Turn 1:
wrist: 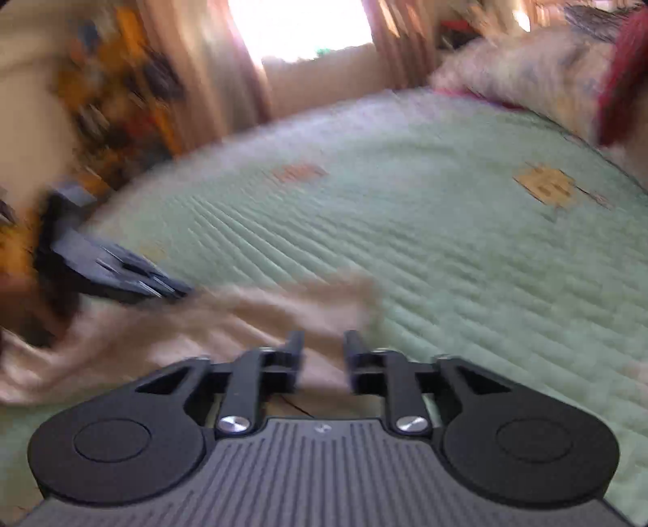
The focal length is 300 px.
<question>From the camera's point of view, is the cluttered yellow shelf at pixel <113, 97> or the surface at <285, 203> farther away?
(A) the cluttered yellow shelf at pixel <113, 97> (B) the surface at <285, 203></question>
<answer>A</answer>
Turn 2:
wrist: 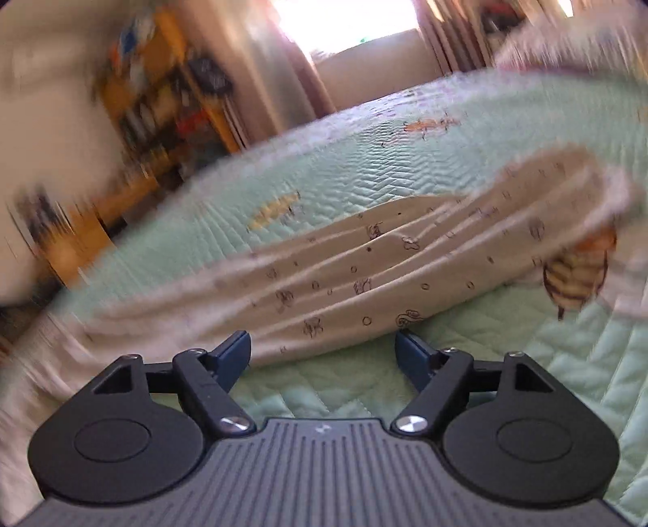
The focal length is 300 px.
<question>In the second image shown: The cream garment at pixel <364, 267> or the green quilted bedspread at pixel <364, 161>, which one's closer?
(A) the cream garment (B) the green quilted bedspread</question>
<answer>A</answer>
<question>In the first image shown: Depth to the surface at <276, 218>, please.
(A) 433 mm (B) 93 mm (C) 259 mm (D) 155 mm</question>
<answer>A</answer>
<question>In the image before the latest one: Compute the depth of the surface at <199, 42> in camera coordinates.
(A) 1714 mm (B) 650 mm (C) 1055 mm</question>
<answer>A</answer>
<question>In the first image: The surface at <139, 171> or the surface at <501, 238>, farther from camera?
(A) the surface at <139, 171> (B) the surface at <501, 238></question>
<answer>A</answer>
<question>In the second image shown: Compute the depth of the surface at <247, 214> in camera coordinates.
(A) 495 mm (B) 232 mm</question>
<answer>A</answer>
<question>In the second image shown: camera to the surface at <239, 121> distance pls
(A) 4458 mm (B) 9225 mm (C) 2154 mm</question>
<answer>C</answer>
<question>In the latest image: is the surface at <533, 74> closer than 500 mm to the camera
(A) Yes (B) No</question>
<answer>B</answer>
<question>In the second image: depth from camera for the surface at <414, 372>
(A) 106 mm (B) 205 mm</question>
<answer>A</answer>
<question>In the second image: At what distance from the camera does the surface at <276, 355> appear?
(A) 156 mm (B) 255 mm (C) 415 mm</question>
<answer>A</answer>
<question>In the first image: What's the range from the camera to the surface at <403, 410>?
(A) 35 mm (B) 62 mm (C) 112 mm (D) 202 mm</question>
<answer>B</answer>
